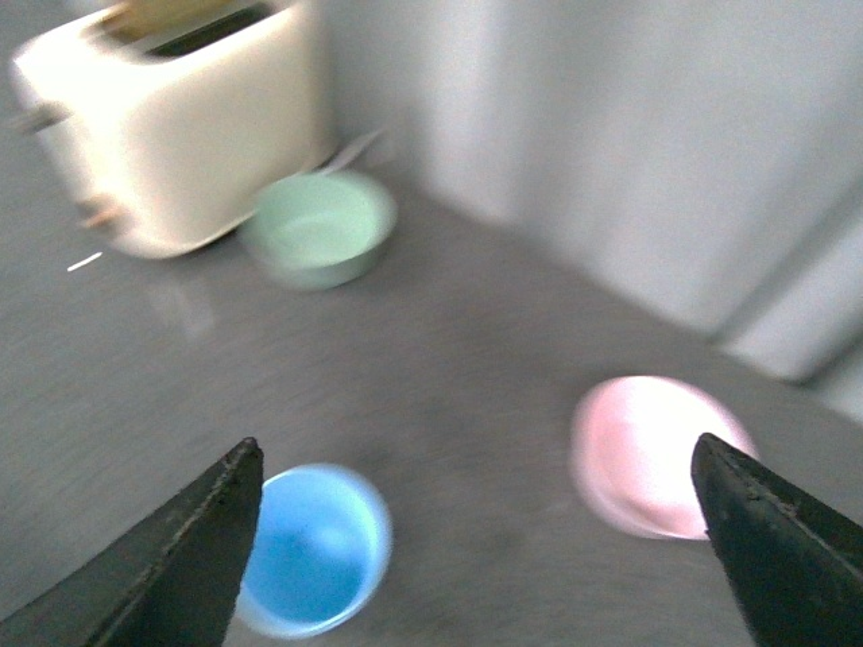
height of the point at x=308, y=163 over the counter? 2.2 cm
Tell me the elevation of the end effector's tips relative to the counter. 28.5 cm
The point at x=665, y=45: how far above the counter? 24.1 cm
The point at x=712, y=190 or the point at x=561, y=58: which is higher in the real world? the point at x=561, y=58
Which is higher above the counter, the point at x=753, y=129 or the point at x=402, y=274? the point at x=753, y=129
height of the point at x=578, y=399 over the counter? 0.0 cm
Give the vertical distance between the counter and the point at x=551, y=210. 7.1 cm
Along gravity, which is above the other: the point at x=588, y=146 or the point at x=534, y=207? the point at x=588, y=146
